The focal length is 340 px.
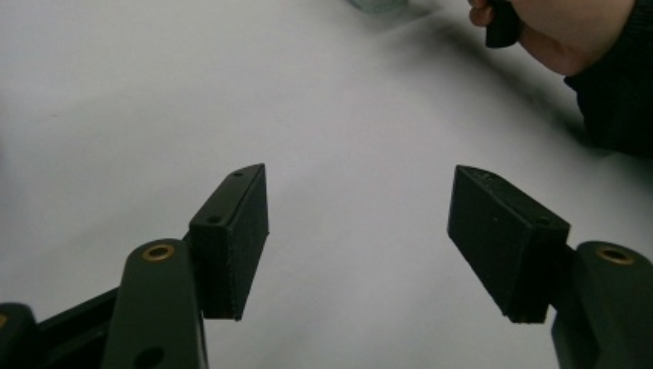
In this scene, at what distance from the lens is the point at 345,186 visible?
0.647 ft

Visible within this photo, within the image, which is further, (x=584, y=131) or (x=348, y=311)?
(x=584, y=131)

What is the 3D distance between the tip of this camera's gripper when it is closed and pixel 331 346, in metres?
0.08

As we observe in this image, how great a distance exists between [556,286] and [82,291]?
16.6 cm

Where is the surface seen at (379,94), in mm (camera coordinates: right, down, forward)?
(39, -67, 246)

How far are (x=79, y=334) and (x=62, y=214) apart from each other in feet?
0.39

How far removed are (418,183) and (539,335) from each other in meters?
0.10

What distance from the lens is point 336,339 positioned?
153mm

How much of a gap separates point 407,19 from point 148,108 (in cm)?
23.9

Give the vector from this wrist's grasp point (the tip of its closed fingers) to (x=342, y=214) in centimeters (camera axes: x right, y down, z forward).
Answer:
(-0.1, 1.5, 7.5)

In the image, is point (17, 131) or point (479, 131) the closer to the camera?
point (17, 131)

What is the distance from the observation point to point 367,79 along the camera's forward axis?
25.1 cm

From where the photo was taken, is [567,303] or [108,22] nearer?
[567,303]

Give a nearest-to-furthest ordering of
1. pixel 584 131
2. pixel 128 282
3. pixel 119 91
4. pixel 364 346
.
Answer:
pixel 128 282 → pixel 364 346 → pixel 119 91 → pixel 584 131

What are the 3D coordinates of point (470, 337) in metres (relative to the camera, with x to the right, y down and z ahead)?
(0.073, 0.078, 0.168)

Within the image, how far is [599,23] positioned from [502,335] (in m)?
0.22

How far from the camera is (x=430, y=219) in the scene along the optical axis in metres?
0.20

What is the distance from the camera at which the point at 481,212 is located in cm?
8.9

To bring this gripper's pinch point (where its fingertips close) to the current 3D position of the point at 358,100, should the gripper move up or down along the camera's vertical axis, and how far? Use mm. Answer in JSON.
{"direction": "up", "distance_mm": 61}

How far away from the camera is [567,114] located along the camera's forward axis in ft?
0.97

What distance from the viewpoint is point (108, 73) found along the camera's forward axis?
0.646ft

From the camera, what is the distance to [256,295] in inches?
6.05

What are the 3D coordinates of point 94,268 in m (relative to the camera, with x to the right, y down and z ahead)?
(-0.100, 0.036, 0.143)

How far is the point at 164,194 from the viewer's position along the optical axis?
167 millimetres

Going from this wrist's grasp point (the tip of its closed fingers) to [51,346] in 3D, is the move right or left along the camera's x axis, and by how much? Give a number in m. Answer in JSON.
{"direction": "left", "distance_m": 0.058}

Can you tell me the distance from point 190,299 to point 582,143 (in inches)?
12.98

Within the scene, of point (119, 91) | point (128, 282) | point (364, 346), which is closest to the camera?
point (128, 282)
